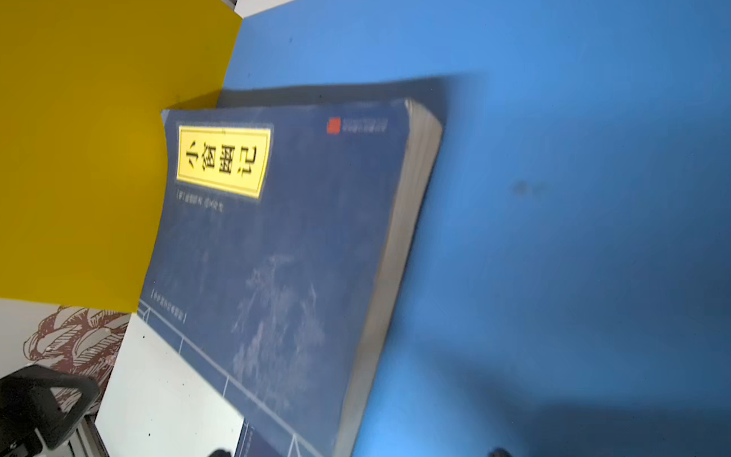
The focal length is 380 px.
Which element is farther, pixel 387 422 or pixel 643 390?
pixel 387 422

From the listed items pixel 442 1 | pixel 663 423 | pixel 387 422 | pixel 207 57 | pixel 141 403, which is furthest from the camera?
pixel 141 403

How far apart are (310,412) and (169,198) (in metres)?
0.17

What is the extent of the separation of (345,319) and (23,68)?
0.659ft

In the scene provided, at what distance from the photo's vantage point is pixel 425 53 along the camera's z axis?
15.9cm

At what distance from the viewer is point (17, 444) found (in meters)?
0.29

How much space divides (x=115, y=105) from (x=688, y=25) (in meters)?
0.26

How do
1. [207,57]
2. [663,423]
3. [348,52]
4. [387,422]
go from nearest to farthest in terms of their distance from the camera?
[663,423] < [387,422] < [348,52] < [207,57]

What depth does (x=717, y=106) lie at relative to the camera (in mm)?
94

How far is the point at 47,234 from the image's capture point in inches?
8.05

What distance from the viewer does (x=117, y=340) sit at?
0.66m

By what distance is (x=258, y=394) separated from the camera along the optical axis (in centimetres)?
15.9

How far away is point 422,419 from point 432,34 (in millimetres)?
136

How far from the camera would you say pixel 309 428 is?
0.444ft

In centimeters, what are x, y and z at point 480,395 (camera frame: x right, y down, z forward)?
(3.4, 4.6, 11.0)

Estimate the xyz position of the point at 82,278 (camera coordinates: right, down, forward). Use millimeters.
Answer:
(-167, 28, 219)

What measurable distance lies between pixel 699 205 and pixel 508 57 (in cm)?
7.1

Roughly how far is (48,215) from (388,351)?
0.653 feet

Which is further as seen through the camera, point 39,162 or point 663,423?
point 39,162

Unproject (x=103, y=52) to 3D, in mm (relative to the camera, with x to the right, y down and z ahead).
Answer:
(-145, -91, 213)

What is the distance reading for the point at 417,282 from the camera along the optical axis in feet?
0.44

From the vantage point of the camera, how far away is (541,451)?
9.7 centimetres

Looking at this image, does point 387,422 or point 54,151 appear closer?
point 387,422
